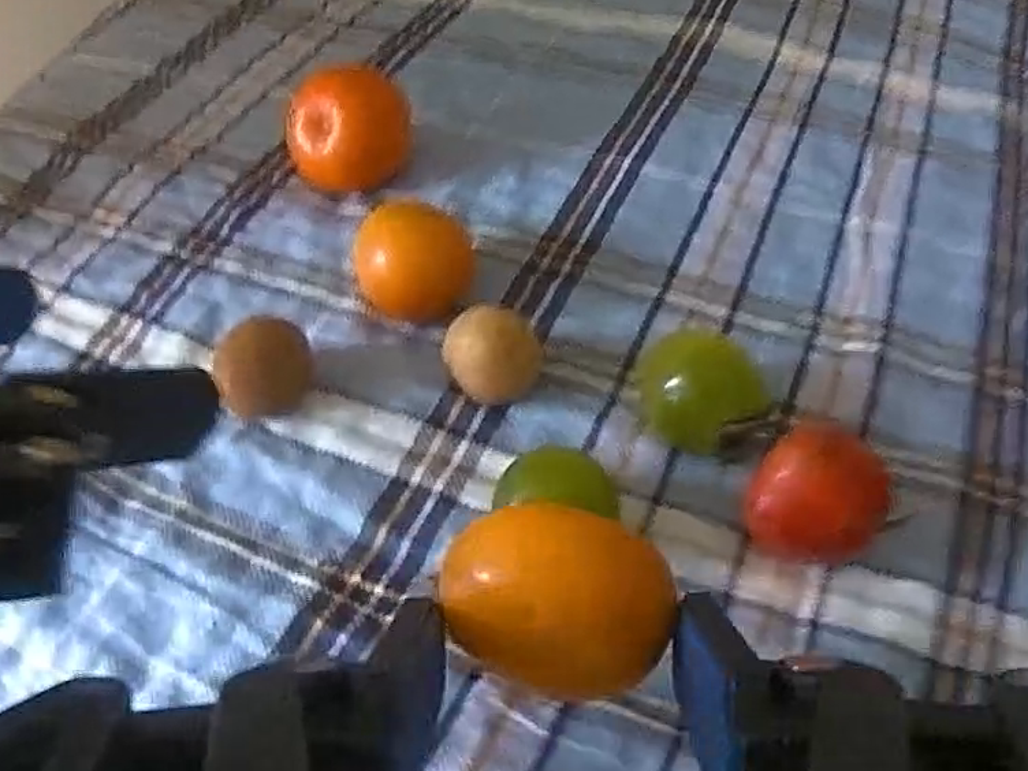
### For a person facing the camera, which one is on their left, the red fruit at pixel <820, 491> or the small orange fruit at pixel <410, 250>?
the red fruit

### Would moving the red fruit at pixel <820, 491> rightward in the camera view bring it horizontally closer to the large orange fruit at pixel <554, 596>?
no

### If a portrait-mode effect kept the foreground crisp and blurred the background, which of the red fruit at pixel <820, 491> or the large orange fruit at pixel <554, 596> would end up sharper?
the large orange fruit

